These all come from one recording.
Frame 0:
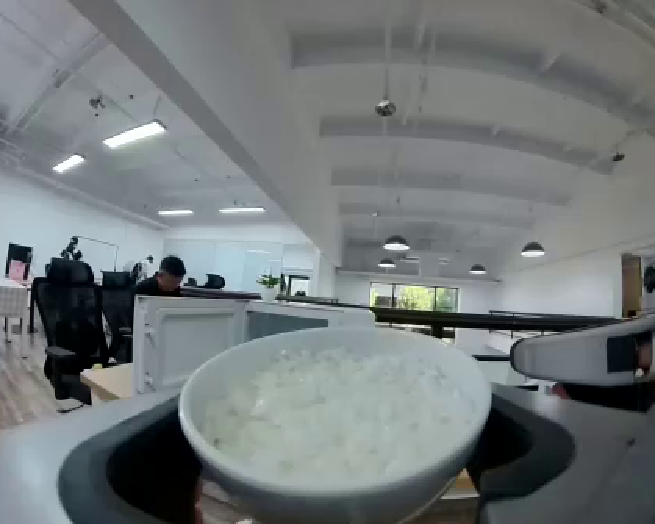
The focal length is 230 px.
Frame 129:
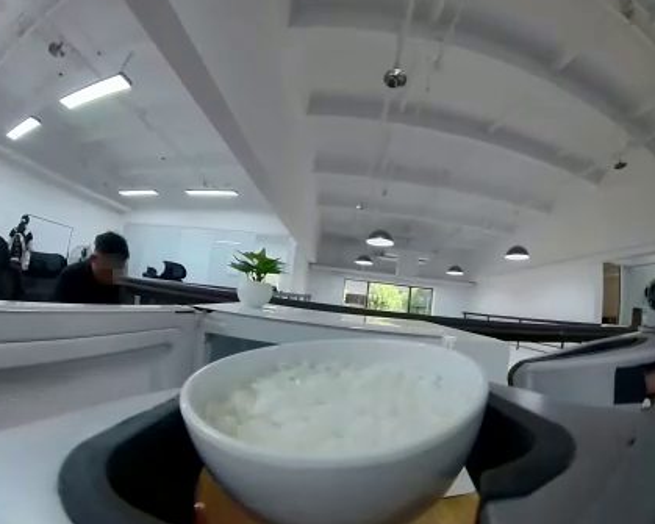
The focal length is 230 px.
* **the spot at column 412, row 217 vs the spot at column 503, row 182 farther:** the spot at column 412, row 217
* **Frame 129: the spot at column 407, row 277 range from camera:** 5.93 m
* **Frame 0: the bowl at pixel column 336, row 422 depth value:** 0.08 m
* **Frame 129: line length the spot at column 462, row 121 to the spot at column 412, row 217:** 2.43 m
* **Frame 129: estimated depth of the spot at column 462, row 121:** 2.86 m
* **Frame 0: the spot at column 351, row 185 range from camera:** 4.63 m
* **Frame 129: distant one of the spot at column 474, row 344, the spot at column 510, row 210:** the spot at column 510, row 210
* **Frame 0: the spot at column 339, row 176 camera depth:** 4.59 m
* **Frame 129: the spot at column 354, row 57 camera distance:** 2.22 m
